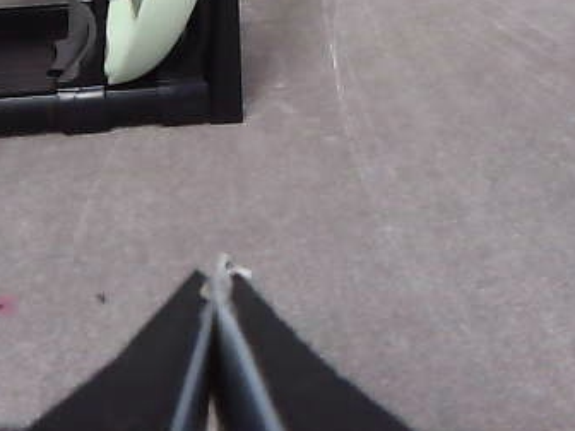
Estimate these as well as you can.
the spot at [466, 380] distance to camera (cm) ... 27
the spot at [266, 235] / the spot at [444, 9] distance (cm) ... 23
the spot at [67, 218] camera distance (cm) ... 32
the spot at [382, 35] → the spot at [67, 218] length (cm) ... 22
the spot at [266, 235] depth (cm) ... 32
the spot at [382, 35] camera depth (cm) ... 45
